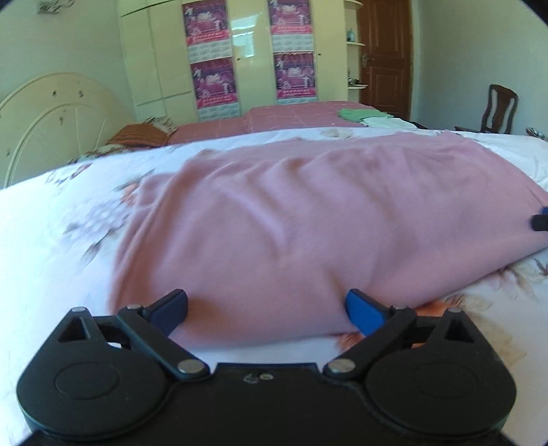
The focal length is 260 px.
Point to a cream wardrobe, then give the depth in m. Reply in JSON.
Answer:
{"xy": [240, 51], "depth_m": 1.854}

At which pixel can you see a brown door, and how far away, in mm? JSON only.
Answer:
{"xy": [385, 55], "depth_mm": 2299}

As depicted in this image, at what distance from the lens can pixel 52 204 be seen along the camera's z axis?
277 millimetres

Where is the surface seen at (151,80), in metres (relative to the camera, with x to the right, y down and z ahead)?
(-1.059, -1.408, 1.852)

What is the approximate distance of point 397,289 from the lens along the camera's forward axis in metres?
0.151

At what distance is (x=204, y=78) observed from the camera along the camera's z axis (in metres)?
1.962

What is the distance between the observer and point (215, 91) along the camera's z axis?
205.2 centimetres

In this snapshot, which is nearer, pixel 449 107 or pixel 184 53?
pixel 184 53

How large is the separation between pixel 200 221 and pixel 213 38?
2.324 meters

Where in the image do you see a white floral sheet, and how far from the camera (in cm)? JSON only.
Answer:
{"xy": [58, 247], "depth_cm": 20.8}

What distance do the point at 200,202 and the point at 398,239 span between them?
0.179m

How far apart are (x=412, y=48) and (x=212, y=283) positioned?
3.691 m

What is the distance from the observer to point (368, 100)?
2.671m

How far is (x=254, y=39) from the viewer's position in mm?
1793

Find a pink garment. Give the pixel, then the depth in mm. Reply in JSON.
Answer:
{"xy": [308, 223], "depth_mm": 198}

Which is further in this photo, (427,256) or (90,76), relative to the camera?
(90,76)

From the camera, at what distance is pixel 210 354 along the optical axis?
0.141m

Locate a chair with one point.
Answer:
(500,110)

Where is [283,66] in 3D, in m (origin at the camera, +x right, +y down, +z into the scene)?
(0.148, -1.550, 1.995)

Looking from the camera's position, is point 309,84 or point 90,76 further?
point 309,84

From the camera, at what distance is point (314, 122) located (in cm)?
133.1

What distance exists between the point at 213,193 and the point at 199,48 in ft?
7.466
